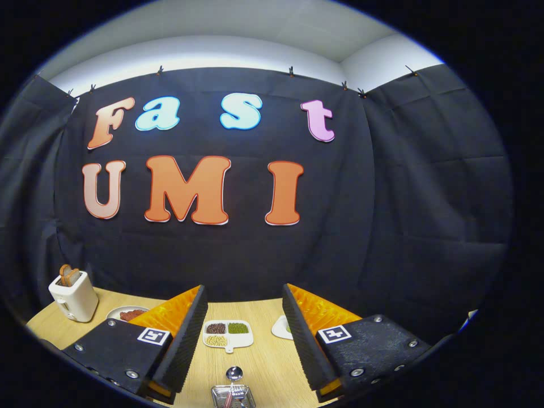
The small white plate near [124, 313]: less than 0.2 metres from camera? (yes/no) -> No
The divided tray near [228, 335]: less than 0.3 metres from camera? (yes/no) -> No
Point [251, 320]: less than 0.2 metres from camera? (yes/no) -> No
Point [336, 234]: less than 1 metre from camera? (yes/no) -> Yes
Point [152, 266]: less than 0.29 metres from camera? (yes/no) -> No
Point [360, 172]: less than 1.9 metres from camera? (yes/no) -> Yes
